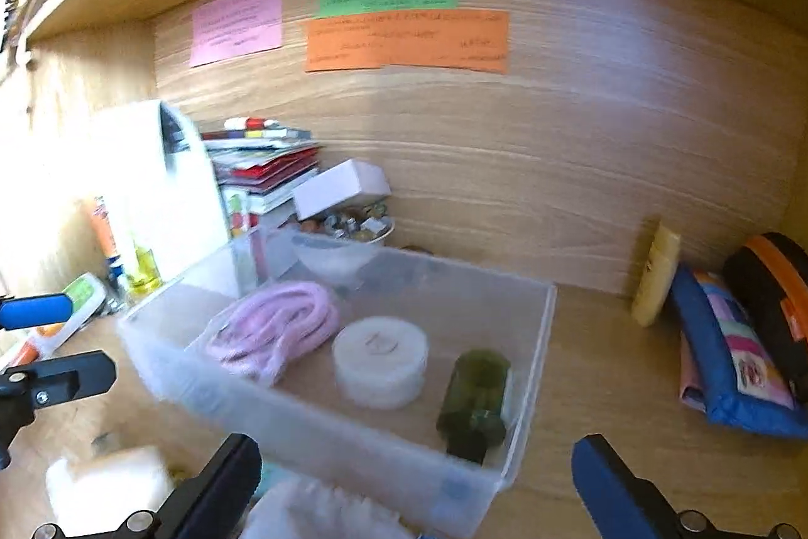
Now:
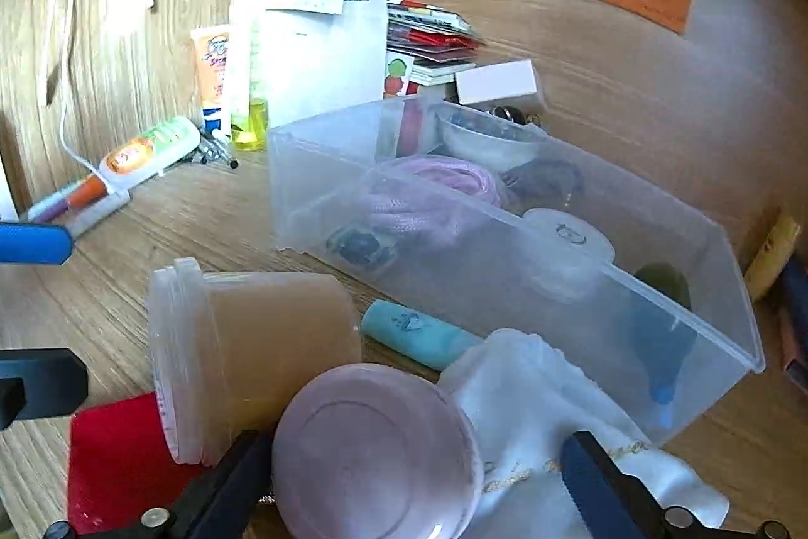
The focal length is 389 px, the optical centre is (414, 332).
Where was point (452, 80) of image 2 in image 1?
[289, 198]
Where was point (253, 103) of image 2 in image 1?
[139, 251]
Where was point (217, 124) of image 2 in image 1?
[120, 270]
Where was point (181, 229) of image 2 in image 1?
hidden
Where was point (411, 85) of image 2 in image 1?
[252, 216]
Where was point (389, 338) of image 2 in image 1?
hidden
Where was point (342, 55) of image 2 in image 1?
[190, 202]
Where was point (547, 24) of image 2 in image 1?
[374, 107]
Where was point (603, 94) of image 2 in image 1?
[441, 162]
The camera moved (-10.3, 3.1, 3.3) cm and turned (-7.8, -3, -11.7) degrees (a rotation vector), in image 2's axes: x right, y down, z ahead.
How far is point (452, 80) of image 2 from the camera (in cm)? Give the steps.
Same point in image 1: (289, 198)
Lens distortion: too large to triangulate
Depth ≈ 30.1 cm
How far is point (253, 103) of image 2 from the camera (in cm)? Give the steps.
Same point in image 1: (139, 251)
Lens distortion: too large to triangulate
Depth ≈ 30.5 cm
